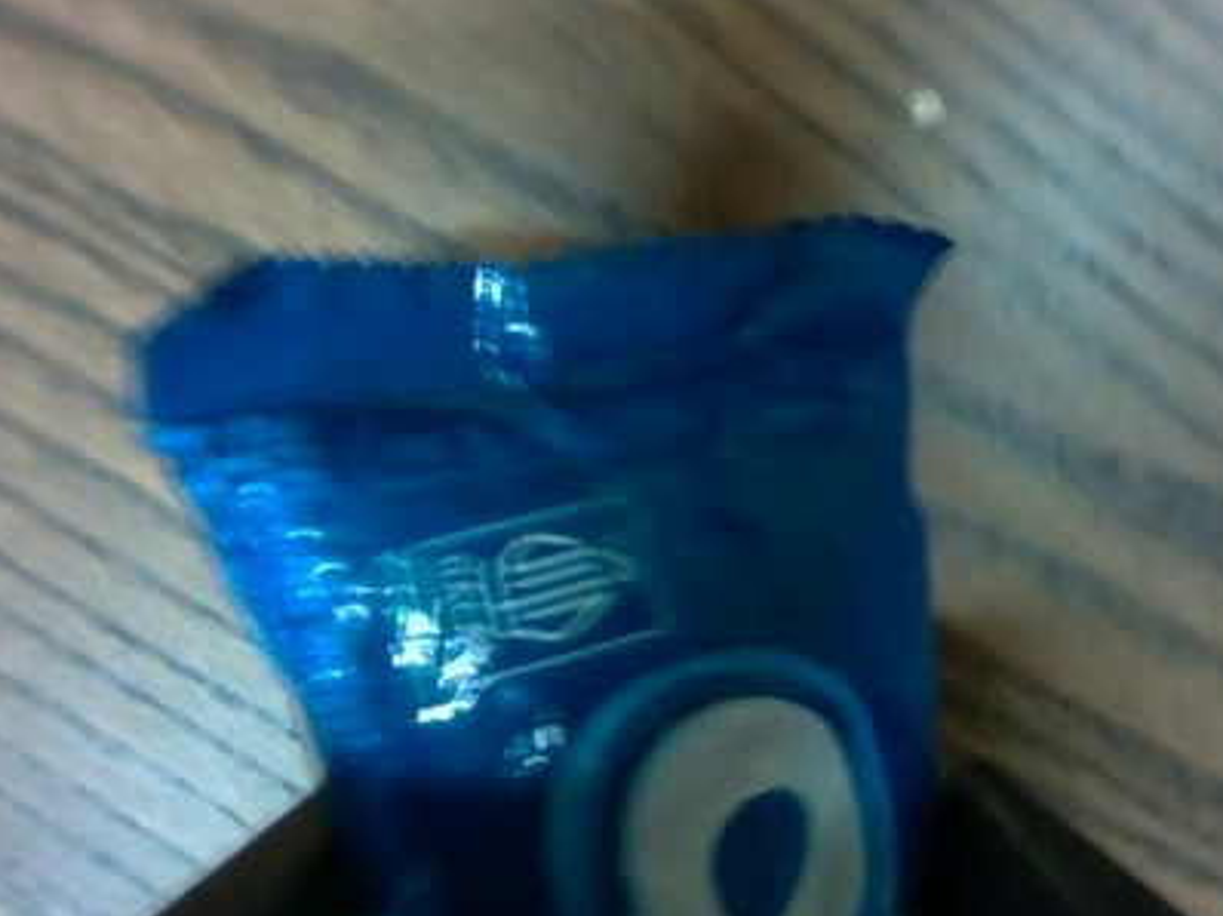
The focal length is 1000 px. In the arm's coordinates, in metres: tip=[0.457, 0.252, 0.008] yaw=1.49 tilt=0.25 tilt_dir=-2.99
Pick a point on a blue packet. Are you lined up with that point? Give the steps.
Blue packet: pixel (585, 659)
Where the gripper would land: (664, 807)
Offset right in the image: about -0.004 m
Offset up in the image: about 0.023 m
Image right, in the arm's axes = (cos(yaw), sin(yaw)) = (cos(1.49), sin(1.49)) = (0.081, 0.997)
Image up, in the arm's axes = (-sin(yaw), cos(yaw)) = (-0.997, 0.081)
Move = offset right * image right + offset up * image up = -0.004 * (0.081, 0.997) + 0.023 * (-0.997, 0.081) = (-0.023, -0.002) m
New position = tip + move = (0.457, 0.252) + (-0.023, -0.002) = (0.434, 0.250) m
Length of the move = sqrt((-0.023)^2 + (-0.002)^2) = 0.023 m
Lined up (within 0.02 m)? 0.023 >= 0.02, so no
